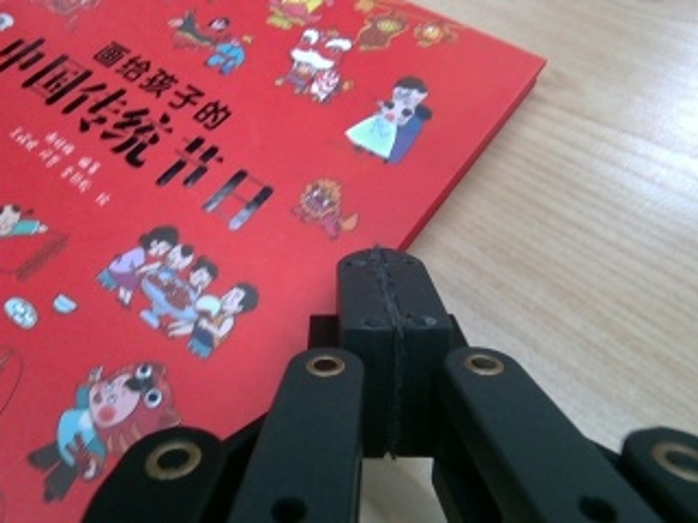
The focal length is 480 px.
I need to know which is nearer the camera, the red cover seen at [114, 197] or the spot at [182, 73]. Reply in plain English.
I'd say the red cover seen at [114, 197].
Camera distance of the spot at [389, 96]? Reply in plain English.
It's about 13.5 cm away.
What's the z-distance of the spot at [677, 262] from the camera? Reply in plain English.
It's roughly 12.0 cm from the lens.
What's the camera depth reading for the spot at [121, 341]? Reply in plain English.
10.2 cm.
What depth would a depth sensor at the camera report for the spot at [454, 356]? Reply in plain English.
Maybe 7.2 cm.
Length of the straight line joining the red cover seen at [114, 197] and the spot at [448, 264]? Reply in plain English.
~8.7 cm
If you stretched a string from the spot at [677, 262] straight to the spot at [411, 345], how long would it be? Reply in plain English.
I get 8.8 cm.
